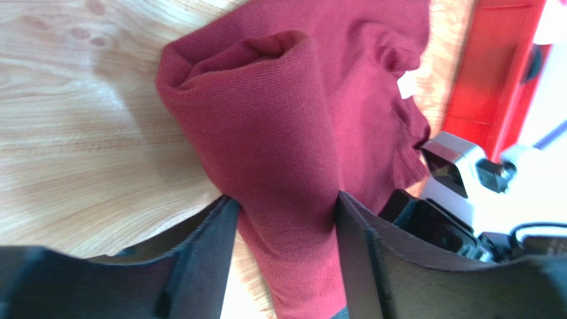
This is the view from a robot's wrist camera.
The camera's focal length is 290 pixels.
**What distance separates the shirt located at (285, 133) from the camera? Give it in metres. Answer in a sentence.**
The image puts the shirt located at (285, 133) at a depth of 0.108 metres.

**distance from camera to the spot at pixel (412, 55)? Give it in metres. Answer in a sentence.**
The spot at pixel (412, 55) lies at roughly 0.243 metres from the camera.

**Tell me the distance from the viewpoint to the spot at pixel (456, 208). Give it in metres. Answer in a sentence.**
From the viewpoint of this photo, the spot at pixel (456, 208) is 0.232 metres away.

**How far is the spot at pixel (399, 133) away from the shirt located at (285, 133)? Give it in metres. Answer in a sentence.**
The shirt located at (285, 133) lies at a distance from the spot at pixel (399, 133) of about 0.213 metres.

**Is the spot at pixel (259, 306) out past 0.3 metres from the camera?**
no

**Between the spot at pixel (399, 133) and the spot at pixel (110, 82), which is nearer the lens? Answer in a sentence.**
Measured from the camera, the closer of the spot at pixel (110, 82) and the spot at pixel (399, 133) is the spot at pixel (110, 82).

